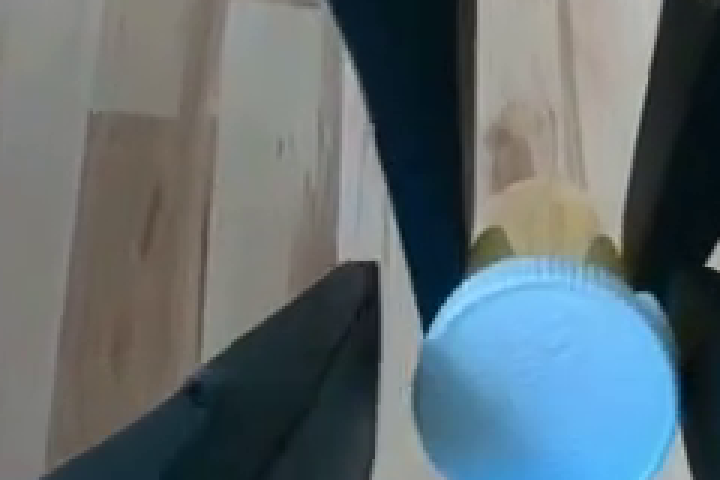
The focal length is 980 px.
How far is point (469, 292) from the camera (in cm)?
9.2
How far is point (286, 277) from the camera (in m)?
0.334
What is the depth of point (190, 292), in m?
0.323
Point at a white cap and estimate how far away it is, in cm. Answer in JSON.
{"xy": [544, 379], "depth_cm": 9.1}
